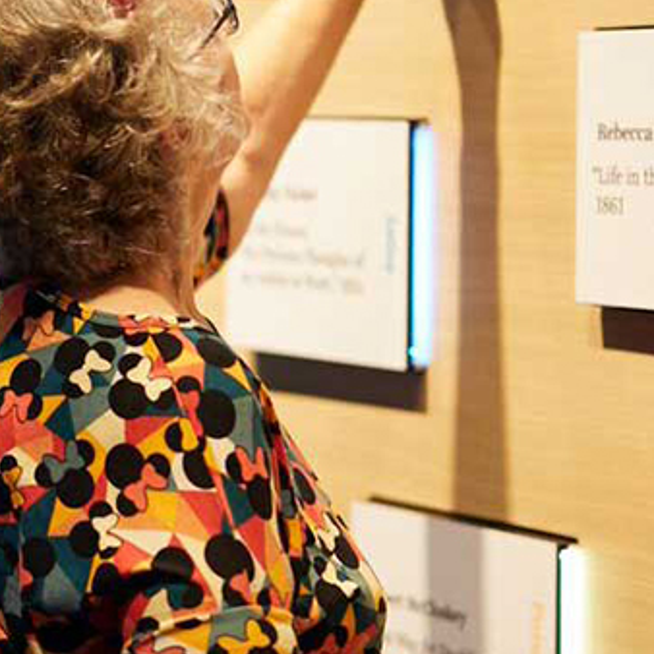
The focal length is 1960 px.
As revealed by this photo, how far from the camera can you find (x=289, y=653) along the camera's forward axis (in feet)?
4.80

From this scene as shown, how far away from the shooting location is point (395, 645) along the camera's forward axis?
2.33 metres

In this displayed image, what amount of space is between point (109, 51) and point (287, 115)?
0.67 m

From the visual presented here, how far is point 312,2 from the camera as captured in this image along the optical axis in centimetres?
217

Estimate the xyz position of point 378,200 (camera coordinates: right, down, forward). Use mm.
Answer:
(61, -150, 2319)

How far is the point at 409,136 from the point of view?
2264 mm

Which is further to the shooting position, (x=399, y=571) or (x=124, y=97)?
(x=399, y=571)

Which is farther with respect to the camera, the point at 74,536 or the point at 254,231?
the point at 254,231

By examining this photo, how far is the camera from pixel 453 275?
7.40 feet

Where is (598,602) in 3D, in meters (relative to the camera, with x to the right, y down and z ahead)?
(0.29, 0.30, 2.11)

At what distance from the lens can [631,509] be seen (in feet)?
6.77

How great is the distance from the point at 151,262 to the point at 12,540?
25 centimetres

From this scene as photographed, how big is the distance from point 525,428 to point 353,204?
37 cm

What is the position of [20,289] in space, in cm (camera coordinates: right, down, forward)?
(-25, -3, 160)

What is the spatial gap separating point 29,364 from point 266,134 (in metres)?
0.67

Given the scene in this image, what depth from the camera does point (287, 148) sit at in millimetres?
2316

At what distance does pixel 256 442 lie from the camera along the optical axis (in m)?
1.50

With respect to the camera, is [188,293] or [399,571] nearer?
[188,293]

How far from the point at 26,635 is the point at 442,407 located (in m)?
0.86

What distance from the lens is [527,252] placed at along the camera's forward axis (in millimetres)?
2160

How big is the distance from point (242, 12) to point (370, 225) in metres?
0.38
